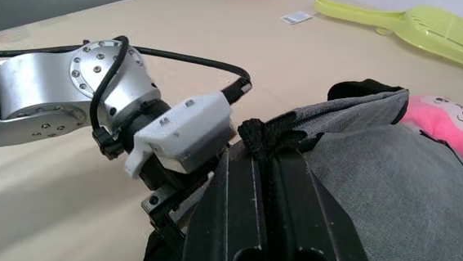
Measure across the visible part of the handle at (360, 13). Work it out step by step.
Real size: about 16.0 cm
Endpoints: (314, 5), (403, 21)
Apparent size = sqrt((403 - 314)^2 + (21 - 5)^2) = 90 px
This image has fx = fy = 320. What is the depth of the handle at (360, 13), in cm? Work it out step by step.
Distance = focal length * real size / apparent size = 320 * 16.0 / 90 = 56.9 cm
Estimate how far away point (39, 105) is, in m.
0.215
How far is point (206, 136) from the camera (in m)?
0.171
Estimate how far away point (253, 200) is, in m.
0.067
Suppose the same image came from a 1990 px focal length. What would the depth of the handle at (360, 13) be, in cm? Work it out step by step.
Distance = focal length * real size / apparent size = 1990 * 16.0 / 90 = 353.8 cm
